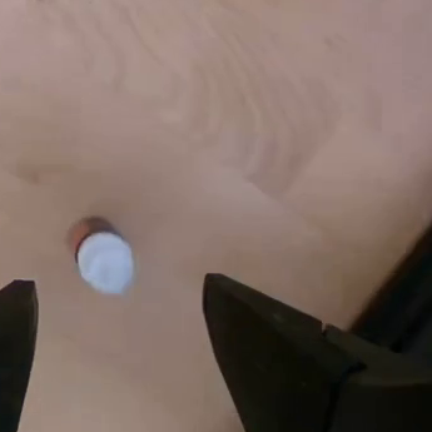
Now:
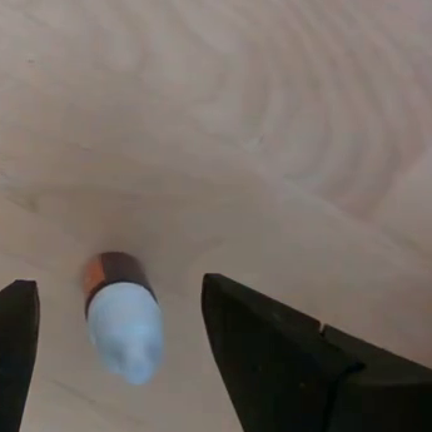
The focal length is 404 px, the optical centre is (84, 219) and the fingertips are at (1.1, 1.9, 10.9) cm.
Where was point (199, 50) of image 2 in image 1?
[159, 67]
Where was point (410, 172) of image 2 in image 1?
[307, 164]
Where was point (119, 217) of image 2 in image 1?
[99, 189]
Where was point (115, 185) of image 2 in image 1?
[96, 165]
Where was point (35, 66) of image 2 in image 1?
[37, 73]
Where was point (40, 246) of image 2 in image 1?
[39, 211]
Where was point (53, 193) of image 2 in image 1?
[50, 170]
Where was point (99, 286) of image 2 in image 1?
[84, 237]
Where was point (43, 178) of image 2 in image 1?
[42, 158]
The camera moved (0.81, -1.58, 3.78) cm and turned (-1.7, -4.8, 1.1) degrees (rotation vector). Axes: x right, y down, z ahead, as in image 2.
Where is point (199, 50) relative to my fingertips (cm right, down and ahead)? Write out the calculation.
Match in image 1: (159, 67)
Lens distortion: small
Corrected for the turn = (159, 67) rotated by (1.7, 4.8, -1.1) degrees = (193, 48)
Disparity in x = 193 − 199 = -6 px, too small to triangulate
Depth ≈ 11.1 cm
Right of the camera = (x − centre x) × depth / focal length = (199 − 84) × 11.1 / 404 = 3.2 cm
Down from the camera = (y − centre y) × depth / focal length = (50 − 219) × 11.1 / 404 = -4.6 cm
Offset = (right, down, depth) − fingertips = (3.2, -4.6, 11.1) − (1.1, 1.9, 10.9) = (2.1, -6.5, 0.2) cm
Would closing now pinch that exact spot? no
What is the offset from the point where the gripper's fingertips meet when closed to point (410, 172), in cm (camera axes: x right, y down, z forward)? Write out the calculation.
Match in image 1: (307, 164)
Lens distortion: small
Corrected for the turn = (307, 164) rotated by (1.7, 4.8, -1.1) degrees = (353, 144)
Disparity in x = 353 − 410 = -57 px
Pixels from centre = 353 − 84 = 269 px
Depth = (focal length × move right − pixels from centre × move ahead) / disparity = (404 × 0.81 − 269 × 3.78) / (-57) = (327.24 − 1016.82) / (-57) = -689.58 / (-57) = 12.1 cm
Right of the camera ≈ 9.9 cm
Down from the camera ≈ -1.5 cm
Offset = (right, down, depth) − fingertips = (9.9, -1.5, 12.1) − (1.1, 1.9, 10.9) = (8.8, -3.4, 1.2) cm
Would closing now pinch that exact spot? no
